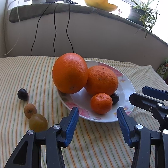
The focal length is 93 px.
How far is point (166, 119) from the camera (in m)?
0.072
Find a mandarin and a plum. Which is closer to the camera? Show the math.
Mandarin: at (101, 103), depth ≈ 14.6 cm
Plum: at (115, 98), depth ≈ 19.0 cm
Depths: 14.6 < 19.0
Closer: mandarin
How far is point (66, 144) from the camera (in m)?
0.061
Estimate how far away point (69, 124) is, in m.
0.081
